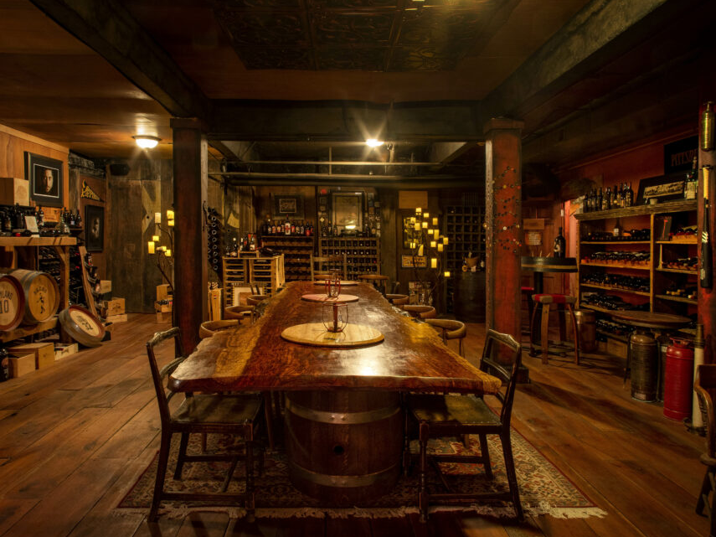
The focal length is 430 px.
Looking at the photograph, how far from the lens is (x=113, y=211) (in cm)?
870

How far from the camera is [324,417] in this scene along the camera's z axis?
218cm

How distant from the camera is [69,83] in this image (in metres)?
4.59

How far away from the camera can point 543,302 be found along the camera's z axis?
5203mm

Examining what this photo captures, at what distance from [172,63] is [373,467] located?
12.8 ft

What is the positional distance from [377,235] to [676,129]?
17.7ft

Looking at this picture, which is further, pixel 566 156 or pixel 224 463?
pixel 566 156

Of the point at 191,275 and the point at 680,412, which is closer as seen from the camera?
the point at 680,412

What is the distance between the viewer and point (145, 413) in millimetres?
3559

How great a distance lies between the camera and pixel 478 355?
5405 millimetres

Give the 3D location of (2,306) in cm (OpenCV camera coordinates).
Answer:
(-382, 40, 451)

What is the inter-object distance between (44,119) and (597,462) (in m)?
7.36

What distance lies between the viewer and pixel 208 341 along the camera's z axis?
2.48 metres

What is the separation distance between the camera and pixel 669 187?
5458 mm

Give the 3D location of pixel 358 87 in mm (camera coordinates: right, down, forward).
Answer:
(5, -2011, 4783)

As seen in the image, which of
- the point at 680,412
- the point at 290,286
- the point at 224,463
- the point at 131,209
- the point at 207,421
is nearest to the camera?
the point at 207,421

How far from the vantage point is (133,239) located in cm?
874

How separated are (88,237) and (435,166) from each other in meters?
6.87

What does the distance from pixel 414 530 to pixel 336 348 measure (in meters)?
0.96

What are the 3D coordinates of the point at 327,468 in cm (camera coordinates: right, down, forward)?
(-16, 105, 224)

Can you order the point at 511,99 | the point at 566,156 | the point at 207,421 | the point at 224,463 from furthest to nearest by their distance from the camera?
the point at 566,156, the point at 511,99, the point at 224,463, the point at 207,421

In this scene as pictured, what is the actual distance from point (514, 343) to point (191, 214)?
3824 mm

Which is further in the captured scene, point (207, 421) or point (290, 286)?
point (290, 286)
